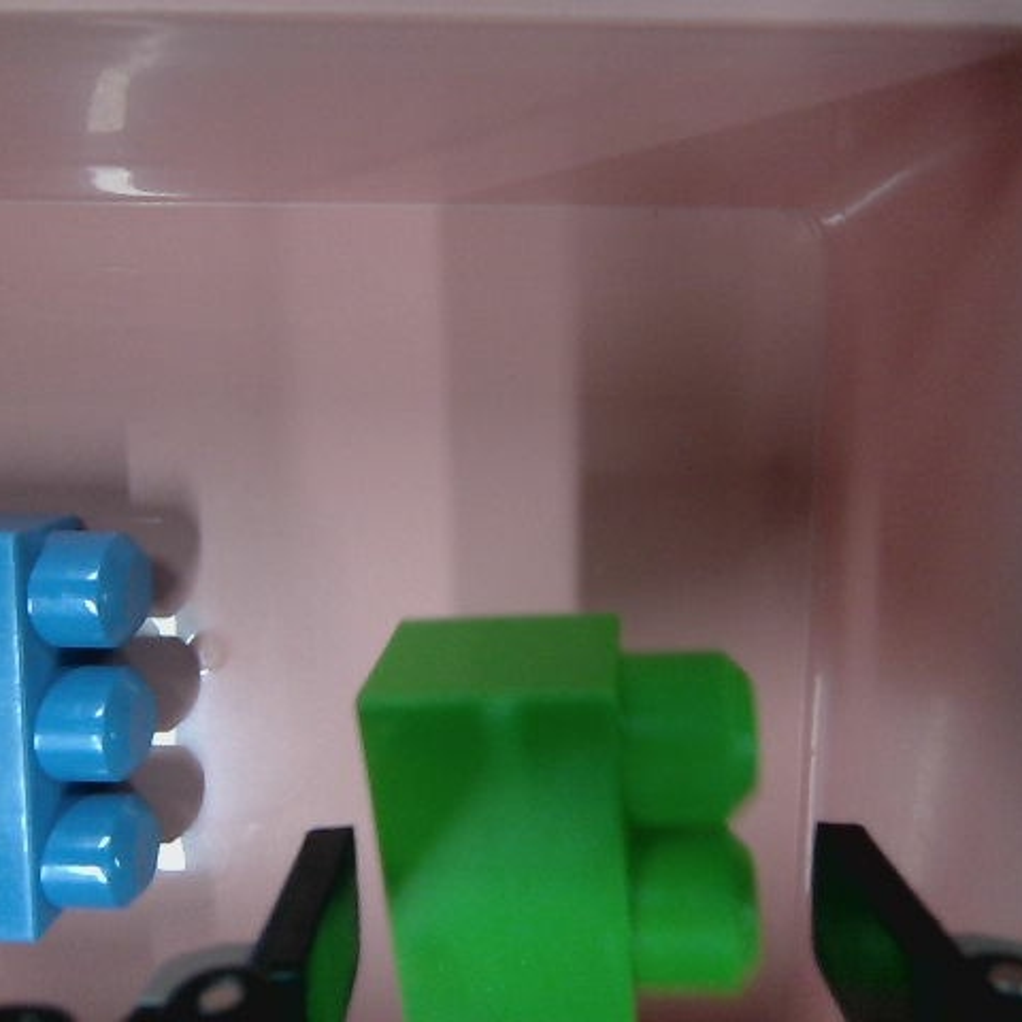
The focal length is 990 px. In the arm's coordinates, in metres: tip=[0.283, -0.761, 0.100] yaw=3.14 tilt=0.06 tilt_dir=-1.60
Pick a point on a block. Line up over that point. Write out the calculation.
Block: at (1, 729)
Spot straight below the gripper: (581, 867)
Gap right in the picture ≈ -0.124 m
Gap up in the picture ≈ 0.010 m
Picture right, in the arm's axes = (cos(yaw), sin(yaw)) = (cos(3.14), sin(3.14)) = (-1.000, 0.002)
Picture up, in the arm's axes = (-sin(yaw), cos(yaw)) = (-0.002, -1.000)
Move = gap right × picture right + gap up × picture up = -0.124 × (-1.000, 0.002) + 0.010 × (-0.002, -1.000) = (0.124, -0.010) m
New position = tip + move = (0.283, -0.761) + (0.124, -0.010) = (0.407, -0.771) m
Length of the move = √(0.124² + (-0.010)²) = 0.124 m
Lined up before the move (within 0.02 m)? 0.124 ≥ 0.02, so no
